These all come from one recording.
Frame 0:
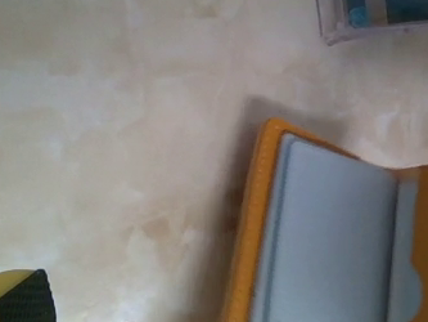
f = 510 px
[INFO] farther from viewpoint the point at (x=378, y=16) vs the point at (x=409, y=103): The point at (x=409, y=103).
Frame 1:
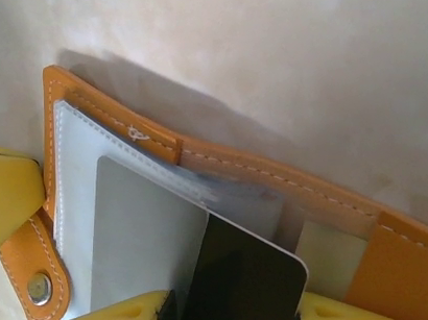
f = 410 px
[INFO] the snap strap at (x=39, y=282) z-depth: 0.138 m.
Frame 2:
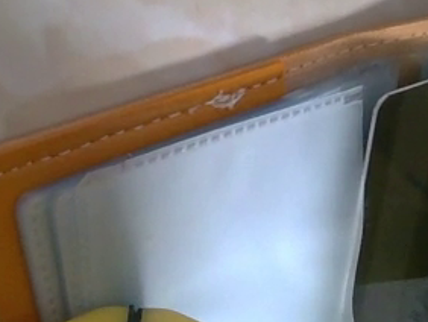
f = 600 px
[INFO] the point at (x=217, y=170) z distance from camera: 0.099 m.
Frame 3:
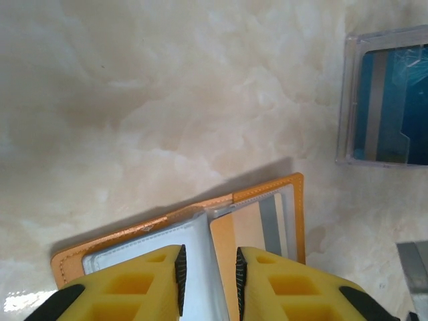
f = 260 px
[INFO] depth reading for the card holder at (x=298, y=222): 0.194 m.
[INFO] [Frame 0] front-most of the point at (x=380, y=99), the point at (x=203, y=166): The point at (x=203, y=166).
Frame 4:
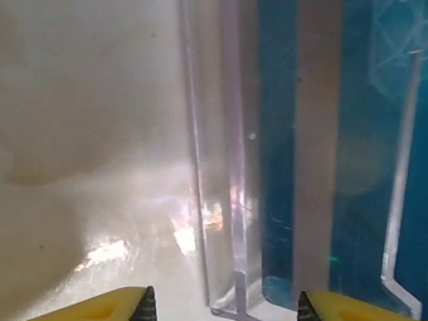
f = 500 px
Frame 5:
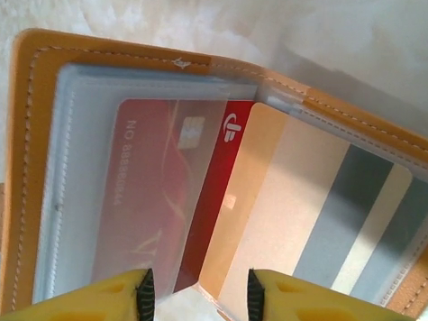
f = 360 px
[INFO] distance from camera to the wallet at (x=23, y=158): 0.081 m.
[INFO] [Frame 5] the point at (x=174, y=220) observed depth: 0.126 m.
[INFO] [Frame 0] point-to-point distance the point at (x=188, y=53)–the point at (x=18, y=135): 0.062 m.
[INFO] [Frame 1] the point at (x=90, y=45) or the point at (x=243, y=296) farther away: The point at (x=90, y=45).
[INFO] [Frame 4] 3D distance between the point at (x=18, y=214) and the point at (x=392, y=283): 0.071 m.
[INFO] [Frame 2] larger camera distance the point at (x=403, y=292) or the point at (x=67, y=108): The point at (x=403, y=292).
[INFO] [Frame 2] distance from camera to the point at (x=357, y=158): 0.117 m.
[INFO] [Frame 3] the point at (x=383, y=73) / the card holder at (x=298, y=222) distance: 0.134 m.
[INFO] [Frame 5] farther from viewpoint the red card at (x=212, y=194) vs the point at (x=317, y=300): The red card at (x=212, y=194).
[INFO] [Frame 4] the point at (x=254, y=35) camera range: 0.096 m.
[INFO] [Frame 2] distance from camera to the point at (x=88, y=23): 0.080 m.
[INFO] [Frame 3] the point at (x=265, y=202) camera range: 0.172 m.
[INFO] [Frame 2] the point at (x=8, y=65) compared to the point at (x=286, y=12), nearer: The point at (x=8, y=65).
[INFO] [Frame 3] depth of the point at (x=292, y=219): 0.187 m.
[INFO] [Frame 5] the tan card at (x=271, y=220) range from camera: 0.132 m.
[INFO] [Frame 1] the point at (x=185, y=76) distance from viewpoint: 0.097 m.
